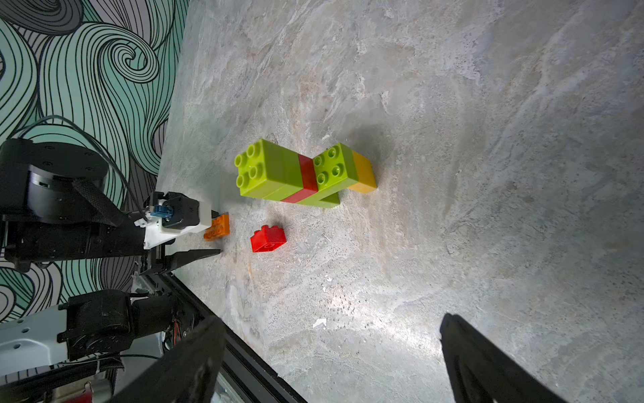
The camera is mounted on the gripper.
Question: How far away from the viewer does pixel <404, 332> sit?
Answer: Estimated at 20.2 cm.

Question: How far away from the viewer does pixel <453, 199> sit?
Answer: Estimated at 18.9 cm.

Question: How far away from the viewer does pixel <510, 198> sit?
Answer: Estimated at 16.7 cm.

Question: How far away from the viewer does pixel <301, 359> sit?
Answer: Estimated at 26.7 cm.

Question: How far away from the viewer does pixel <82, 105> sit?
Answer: Estimated at 55.0 cm.

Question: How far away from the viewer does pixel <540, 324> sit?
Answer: Estimated at 15.2 cm.

